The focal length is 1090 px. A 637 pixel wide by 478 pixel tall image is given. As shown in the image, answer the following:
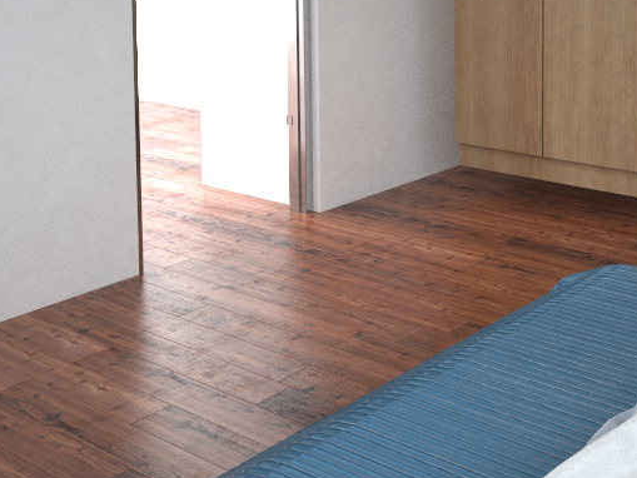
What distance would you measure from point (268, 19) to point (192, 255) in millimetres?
1090

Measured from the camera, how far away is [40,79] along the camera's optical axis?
346 cm

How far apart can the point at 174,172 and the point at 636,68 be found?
7.43ft

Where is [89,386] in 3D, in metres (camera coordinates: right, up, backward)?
(-0.61, -0.38, -3.12)

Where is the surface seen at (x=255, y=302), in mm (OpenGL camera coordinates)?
(-201, -194, -3673)

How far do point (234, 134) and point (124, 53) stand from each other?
1.23m

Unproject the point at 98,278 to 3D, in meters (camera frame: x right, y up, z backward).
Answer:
(-0.74, -0.12, -3.81)

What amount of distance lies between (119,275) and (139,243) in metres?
0.15

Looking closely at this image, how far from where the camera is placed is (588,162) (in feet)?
14.3

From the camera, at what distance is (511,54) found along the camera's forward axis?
14.7ft

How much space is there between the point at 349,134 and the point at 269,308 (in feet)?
4.12

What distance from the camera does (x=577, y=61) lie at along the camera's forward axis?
14.0 ft

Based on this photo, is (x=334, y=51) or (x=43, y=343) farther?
(x=334, y=51)

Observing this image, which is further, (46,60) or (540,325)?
(46,60)

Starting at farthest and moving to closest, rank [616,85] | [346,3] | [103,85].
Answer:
[346,3]
[616,85]
[103,85]

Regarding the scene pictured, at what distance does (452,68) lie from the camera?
5.14 metres

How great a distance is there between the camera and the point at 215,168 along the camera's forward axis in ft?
16.4

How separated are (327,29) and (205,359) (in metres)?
1.69

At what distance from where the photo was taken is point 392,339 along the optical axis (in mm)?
3362

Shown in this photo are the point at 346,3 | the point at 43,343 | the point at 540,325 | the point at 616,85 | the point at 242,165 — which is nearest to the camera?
the point at 540,325

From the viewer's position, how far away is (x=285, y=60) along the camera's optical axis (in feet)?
14.9

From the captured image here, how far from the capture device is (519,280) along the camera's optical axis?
380 cm

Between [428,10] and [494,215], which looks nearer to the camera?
[494,215]
